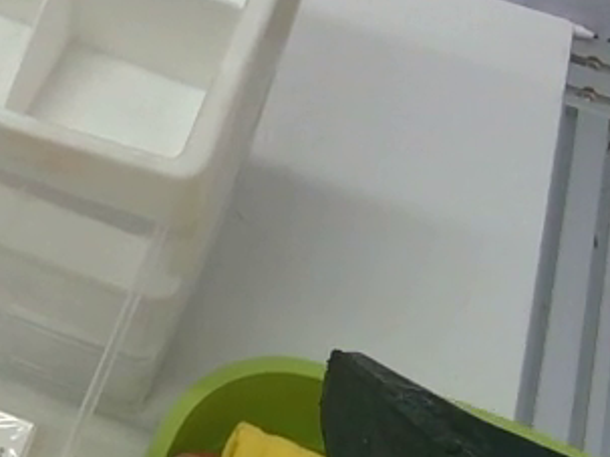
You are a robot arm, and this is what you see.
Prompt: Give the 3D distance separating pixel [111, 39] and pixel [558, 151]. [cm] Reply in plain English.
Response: Measured point to point, pixel [111, 39] and pixel [558, 151] are 40.0cm apart.

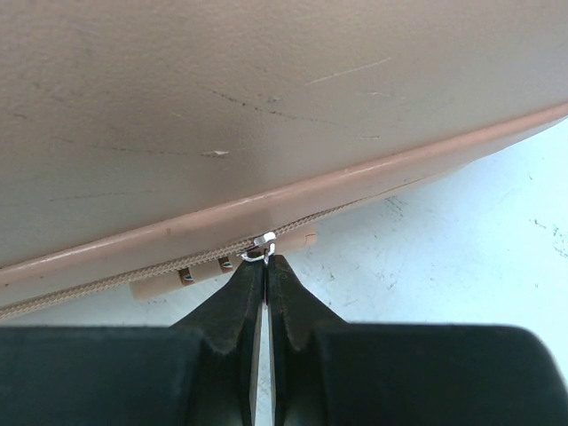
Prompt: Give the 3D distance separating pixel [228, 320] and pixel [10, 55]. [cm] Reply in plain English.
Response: Measured point to point, pixel [228, 320] and pixel [10, 55] are 6.0cm apart.

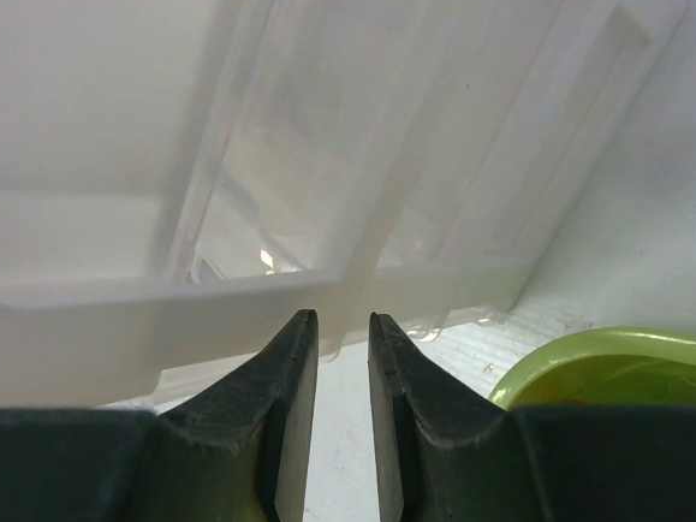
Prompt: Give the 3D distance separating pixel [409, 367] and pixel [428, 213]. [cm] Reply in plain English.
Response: Measured point to point, pixel [409, 367] and pixel [428, 213] are 8.4cm apart.

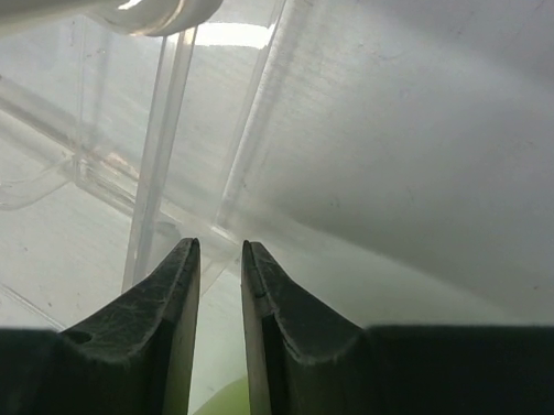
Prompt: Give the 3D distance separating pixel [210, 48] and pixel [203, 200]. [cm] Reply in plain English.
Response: Measured point to point, pixel [210, 48] and pixel [203, 200] are 5.7cm apart.

